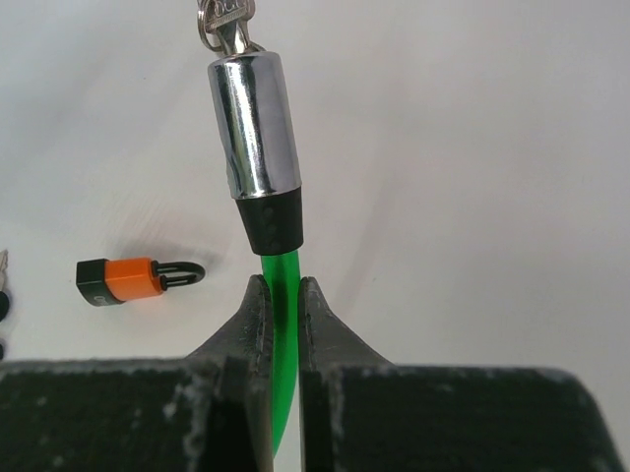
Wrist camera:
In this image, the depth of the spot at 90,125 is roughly 33.5 cm.
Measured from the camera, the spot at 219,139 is 33.3 cm away.
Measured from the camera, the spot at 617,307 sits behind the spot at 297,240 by 15.7 cm.
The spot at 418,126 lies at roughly 34.2 cm from the camera.
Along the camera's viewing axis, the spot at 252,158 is 11.8 cm out.
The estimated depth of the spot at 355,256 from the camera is 29.7 cm.
